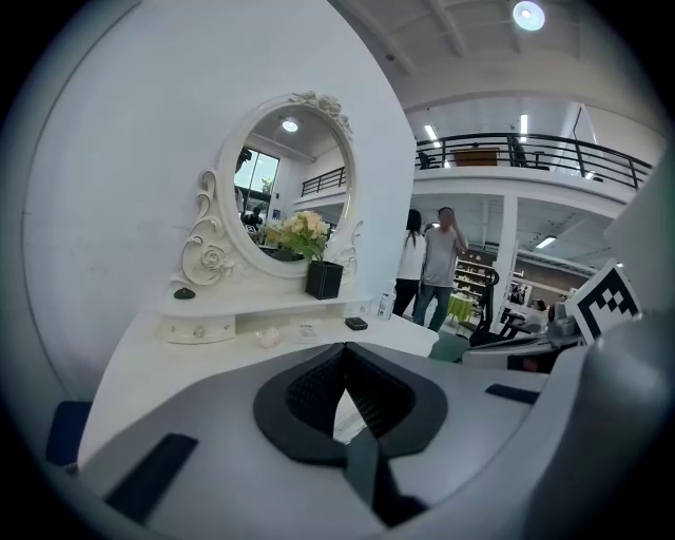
**Question:** Work out how far the jar located at [306, 330] is from the compact located at [357, 324]. Reply in plain English.
**Answer:** roughly 0.18 m

**Question:** Report the depth value at the jar located at [306, 330]. Reply in plain English.
**Answer:** Its depth is about 0.48 m.

**Question:** How far does the compact located at [357, 324] lie from the point of view of this shot? Reply in plain English.
**Answer:** About 0.55 m.

**Question:** Check if the spot at pixel [477, 278] is closer to camera than the spot at pixel [390, 244]. True or false?
**Answer:** False

**Question:** Give the 3D distance separating the spot at pixel [465, 287] and the spot at pixel [390, 244]. Reply in plain English.
**Answer:** 5.34 m or so.

**Question:** At what distance from the camera does the spot at pixel [311, 264] appear? Reply in plain English.
**Answer:** I'd estimate 0.55 m.

**Question:** Out of the spot at pixel [366, 336] and the spot at pixel [465, 287], which is closer in? Reply in plain English.
**Answer:** That's the spot at pixel [366, 336].

